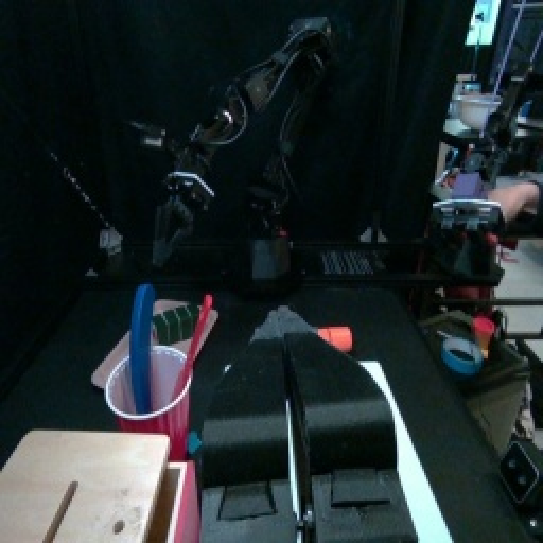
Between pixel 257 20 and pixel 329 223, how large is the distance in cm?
47.0

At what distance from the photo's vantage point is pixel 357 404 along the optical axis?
0.08 meters

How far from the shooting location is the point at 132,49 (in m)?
0.87

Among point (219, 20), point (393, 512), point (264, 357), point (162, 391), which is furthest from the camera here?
point (219, 20)

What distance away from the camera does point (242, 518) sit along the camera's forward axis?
7.2cm

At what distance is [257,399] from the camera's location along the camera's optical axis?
0.298ft

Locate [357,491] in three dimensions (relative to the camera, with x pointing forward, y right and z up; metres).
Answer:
(0.071, 0.018, -0.036)

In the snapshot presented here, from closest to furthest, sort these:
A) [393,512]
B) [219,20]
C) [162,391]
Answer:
[393,512]
[162,391]
[219,20]

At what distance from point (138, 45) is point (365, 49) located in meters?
0.61

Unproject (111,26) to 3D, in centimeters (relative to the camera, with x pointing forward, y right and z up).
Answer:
(85.3, -42.7, 48.7)

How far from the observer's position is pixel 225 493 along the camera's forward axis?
0.236ft

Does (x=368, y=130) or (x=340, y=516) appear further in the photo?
(x=368, y=130)

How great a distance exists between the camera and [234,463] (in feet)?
0.24

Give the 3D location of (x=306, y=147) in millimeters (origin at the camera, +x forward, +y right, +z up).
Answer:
(947, 96, 272)

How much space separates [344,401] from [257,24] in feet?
3.01

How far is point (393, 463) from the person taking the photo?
0.07 metres

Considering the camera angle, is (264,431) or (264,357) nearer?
(264,431)

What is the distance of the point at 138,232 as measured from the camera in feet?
3.38

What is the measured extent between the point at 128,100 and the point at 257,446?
1003mm

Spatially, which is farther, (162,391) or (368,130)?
(368,130)

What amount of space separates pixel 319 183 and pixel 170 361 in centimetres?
67.1

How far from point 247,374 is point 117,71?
0.99 m

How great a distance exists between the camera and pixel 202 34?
85.7 centimetres
